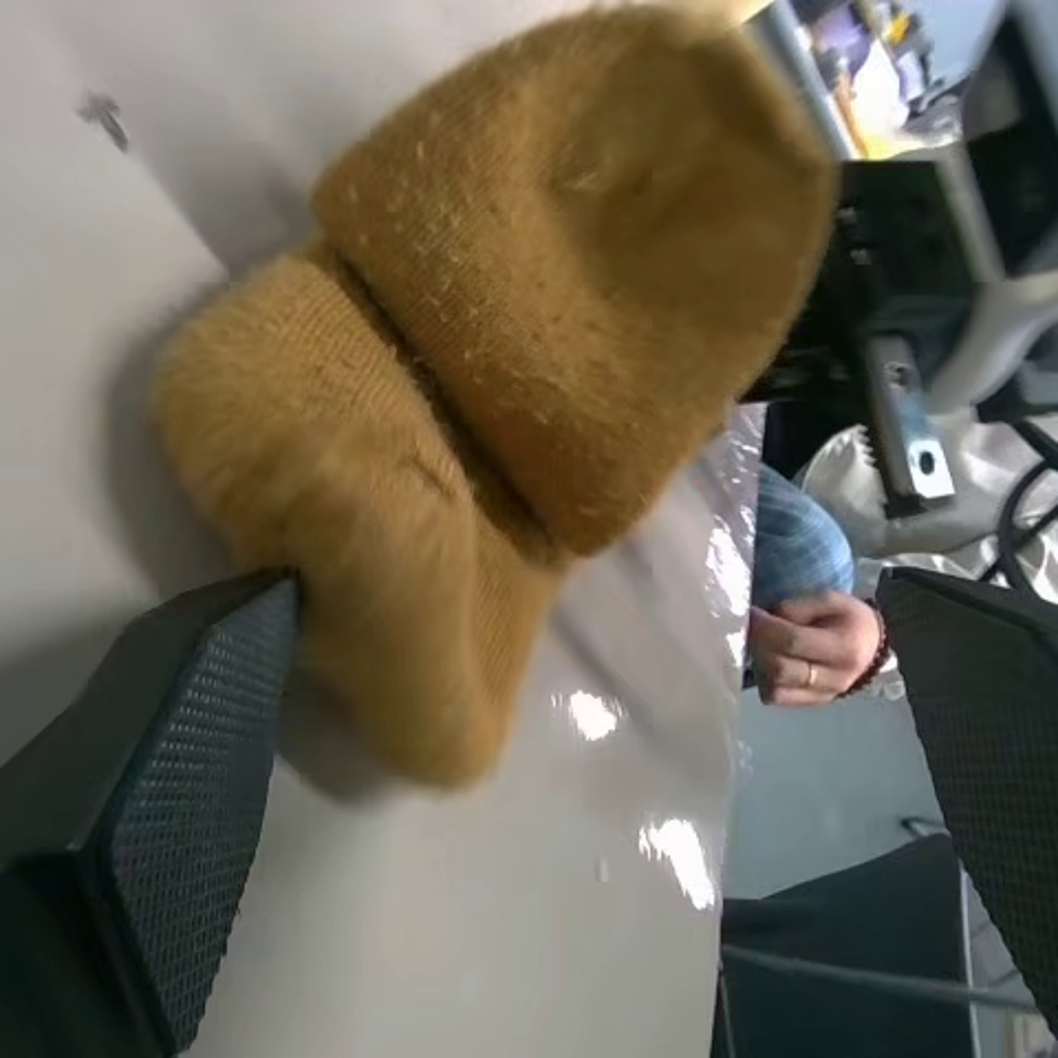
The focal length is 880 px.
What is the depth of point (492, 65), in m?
0.120
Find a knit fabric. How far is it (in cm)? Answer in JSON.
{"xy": [439, 402], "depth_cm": 12.7}
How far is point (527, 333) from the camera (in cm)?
12.5
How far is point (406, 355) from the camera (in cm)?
12.4
